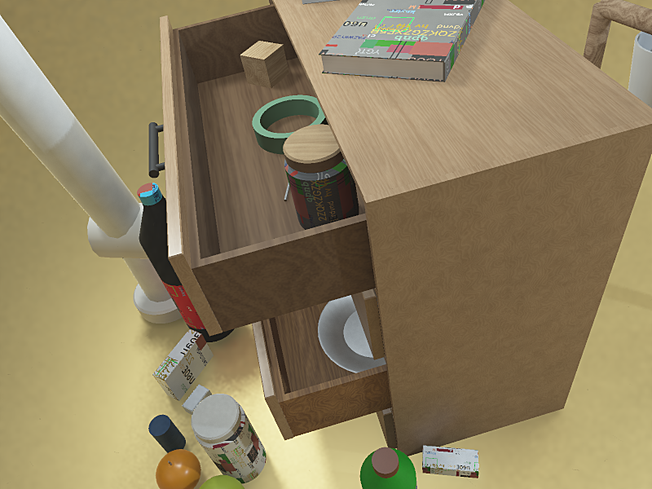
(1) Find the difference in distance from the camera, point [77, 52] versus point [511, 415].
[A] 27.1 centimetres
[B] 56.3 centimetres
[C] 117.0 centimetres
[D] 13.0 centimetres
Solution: C
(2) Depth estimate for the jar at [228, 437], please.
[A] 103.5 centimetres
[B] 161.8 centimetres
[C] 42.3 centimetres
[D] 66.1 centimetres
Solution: D
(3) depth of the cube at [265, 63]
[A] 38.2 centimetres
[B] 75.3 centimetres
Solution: B
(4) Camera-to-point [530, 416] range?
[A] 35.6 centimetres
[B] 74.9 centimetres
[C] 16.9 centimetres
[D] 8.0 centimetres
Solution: B
